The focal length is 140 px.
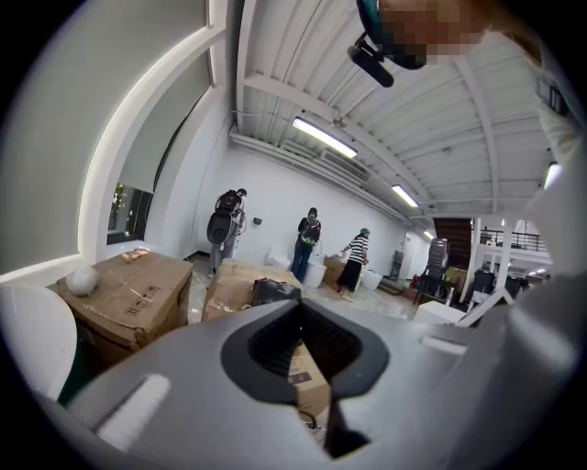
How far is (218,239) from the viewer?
5.258ft

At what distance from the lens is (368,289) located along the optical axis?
3378mm

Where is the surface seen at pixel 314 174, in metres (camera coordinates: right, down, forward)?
(0.420, -1.381, 3.049)

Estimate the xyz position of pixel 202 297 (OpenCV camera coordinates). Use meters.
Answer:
(-1.013, 0.689, 1.250)

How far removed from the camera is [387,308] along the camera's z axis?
230.6 cm

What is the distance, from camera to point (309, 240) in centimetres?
251.9

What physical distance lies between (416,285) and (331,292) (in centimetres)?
325.3

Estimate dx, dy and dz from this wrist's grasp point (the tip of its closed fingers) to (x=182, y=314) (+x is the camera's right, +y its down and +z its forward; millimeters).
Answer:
(-709, 445, 533)

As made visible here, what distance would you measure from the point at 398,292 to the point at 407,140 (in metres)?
3.92

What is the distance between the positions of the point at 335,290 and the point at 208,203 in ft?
10.26

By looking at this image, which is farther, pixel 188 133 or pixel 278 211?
pixel 278 211

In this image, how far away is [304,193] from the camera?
3078 millimetres

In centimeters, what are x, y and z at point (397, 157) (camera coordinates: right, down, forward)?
(188.0, -142.6, 202.5)

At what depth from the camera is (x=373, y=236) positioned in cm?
386.9

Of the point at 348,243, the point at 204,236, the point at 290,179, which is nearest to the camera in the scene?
the point at 204,236

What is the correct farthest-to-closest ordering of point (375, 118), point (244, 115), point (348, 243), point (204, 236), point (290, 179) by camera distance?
point (348, 243) > point (290, 179) > point (204, 236) > point (244, 115) > point (375, 118)

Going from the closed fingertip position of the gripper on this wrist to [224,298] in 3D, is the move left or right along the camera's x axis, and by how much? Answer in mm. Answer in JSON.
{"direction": "left", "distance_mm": 342}

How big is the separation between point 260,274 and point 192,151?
1588 mm

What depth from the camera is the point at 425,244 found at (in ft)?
15.22

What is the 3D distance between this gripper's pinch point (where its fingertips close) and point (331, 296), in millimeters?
2607

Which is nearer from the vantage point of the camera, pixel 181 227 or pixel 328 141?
pixel 181 227

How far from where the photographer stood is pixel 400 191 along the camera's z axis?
2504 millimetres

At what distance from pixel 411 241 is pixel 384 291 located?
2.41m

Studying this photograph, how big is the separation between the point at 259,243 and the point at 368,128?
2873mm

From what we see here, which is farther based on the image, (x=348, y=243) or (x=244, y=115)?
(x=348, y=243)

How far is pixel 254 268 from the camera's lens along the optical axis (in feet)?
2.83

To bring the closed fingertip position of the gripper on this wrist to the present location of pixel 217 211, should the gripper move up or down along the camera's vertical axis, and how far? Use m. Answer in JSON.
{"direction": "up", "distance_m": 0.350}
